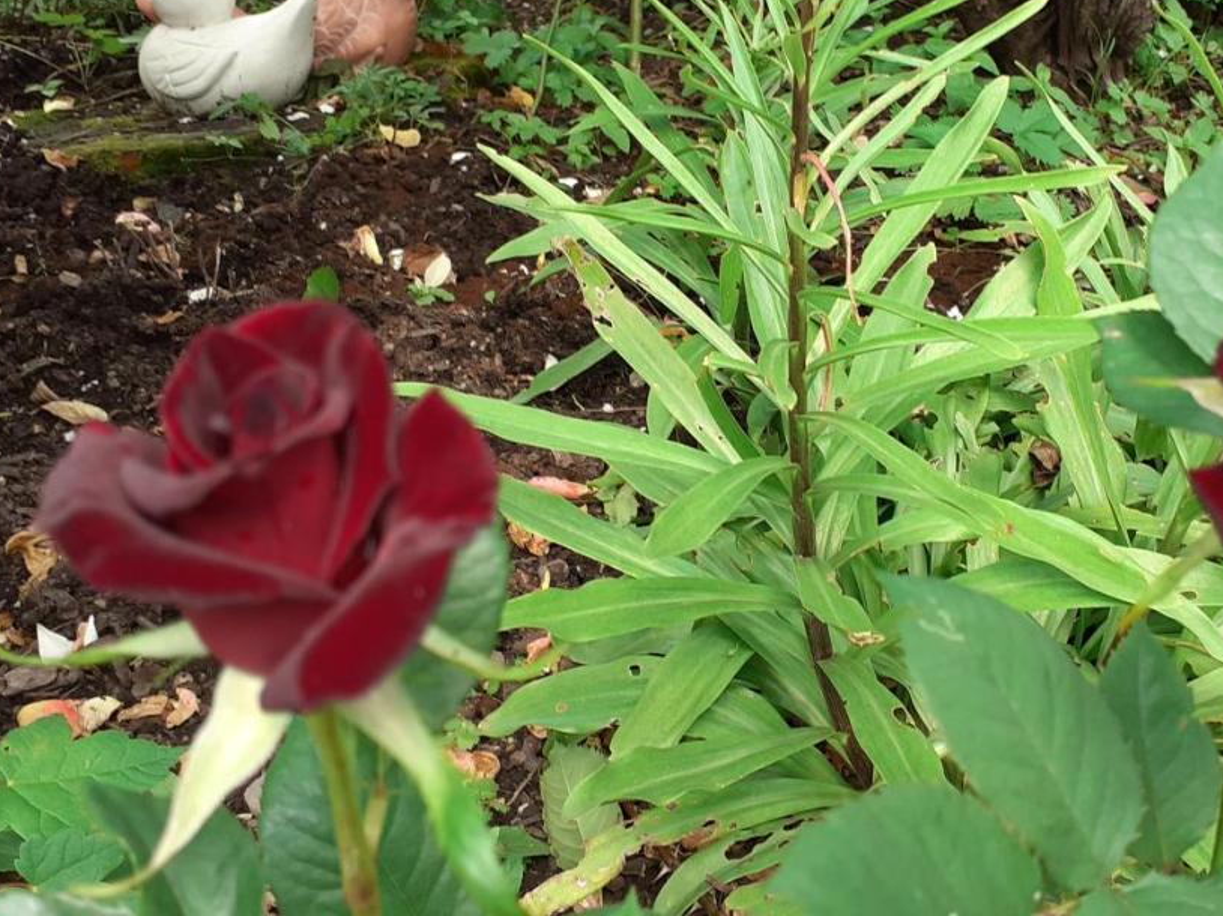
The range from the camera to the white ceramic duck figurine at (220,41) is 5.2 feet.
